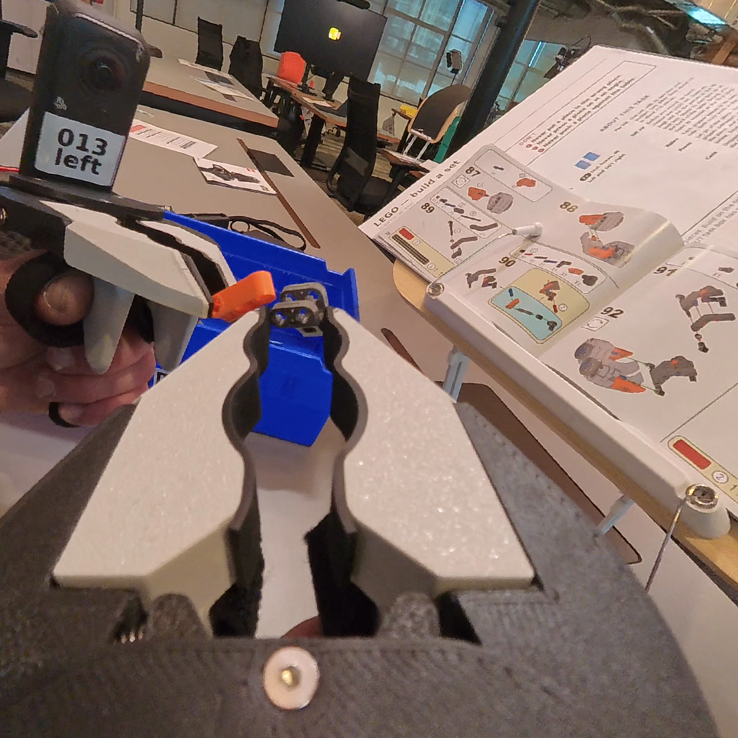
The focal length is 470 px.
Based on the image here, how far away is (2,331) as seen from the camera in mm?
192

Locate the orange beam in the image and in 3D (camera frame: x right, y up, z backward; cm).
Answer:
(243,286), at (-3.9, 2.6, -13.7)

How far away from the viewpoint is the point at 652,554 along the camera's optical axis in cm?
50.2

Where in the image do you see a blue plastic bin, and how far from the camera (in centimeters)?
(282,378), 37.1 centimeters

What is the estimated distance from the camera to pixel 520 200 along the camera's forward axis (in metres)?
0.394

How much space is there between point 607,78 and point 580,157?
10.3 cm

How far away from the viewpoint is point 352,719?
48 millimetres

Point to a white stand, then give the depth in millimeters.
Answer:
(570,406), 283 millimeters

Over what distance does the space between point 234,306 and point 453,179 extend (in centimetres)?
34.2

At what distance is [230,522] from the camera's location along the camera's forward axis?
6.8 cm

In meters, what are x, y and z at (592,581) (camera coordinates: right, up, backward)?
(0.029, -0.028, -0.070)

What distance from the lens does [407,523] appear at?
0.073 meters

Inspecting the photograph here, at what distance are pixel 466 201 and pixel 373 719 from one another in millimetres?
411

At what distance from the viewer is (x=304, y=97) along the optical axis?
437.2 cm

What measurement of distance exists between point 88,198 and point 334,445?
0.307 meters

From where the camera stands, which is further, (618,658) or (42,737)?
(618,658)

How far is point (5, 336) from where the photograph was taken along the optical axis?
0.635 ft

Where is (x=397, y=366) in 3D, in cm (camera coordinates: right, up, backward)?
(0.5, 0.1, -10.7)
